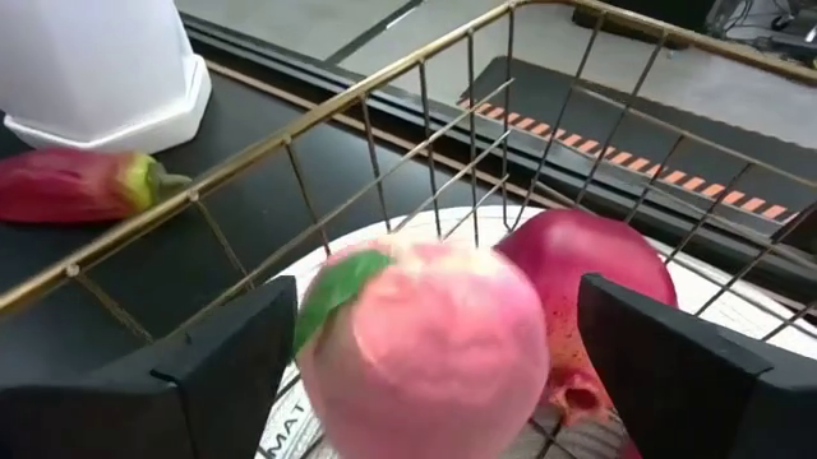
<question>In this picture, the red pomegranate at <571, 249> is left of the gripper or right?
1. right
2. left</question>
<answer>1</answer>
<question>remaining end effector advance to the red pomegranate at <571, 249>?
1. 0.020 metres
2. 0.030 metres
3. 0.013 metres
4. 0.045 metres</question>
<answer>4</answer>
